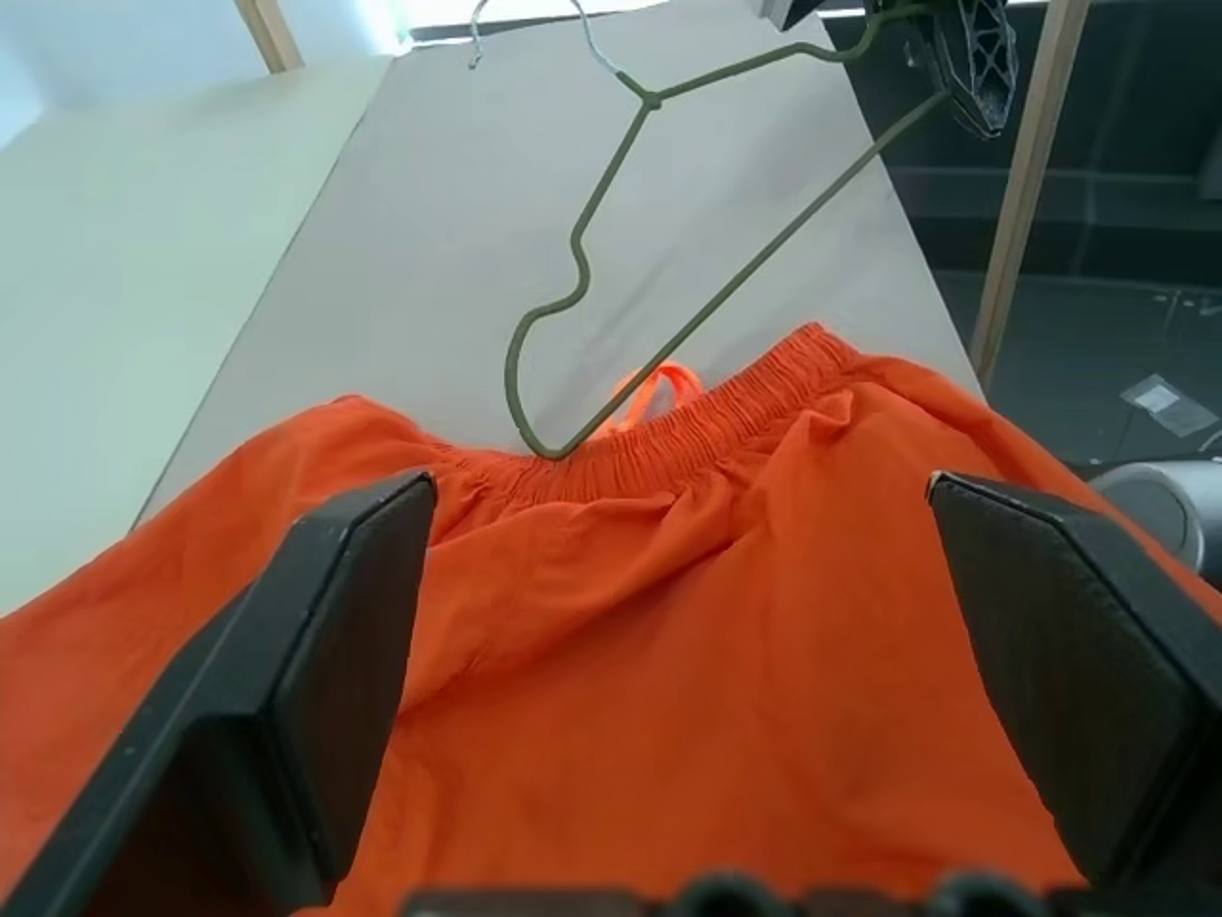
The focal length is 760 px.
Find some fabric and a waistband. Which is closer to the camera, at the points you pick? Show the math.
Fabric: pixel (690, 663), depth ≈ 24.4 cm
Waistband: pixel (652, 457), depth ≈ 29.0 cm
Depths: 24.4 < 29.0
Closer to the camera: fabric
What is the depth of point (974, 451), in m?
0.26
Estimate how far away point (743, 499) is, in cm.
27.1
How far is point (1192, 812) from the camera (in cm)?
6.3
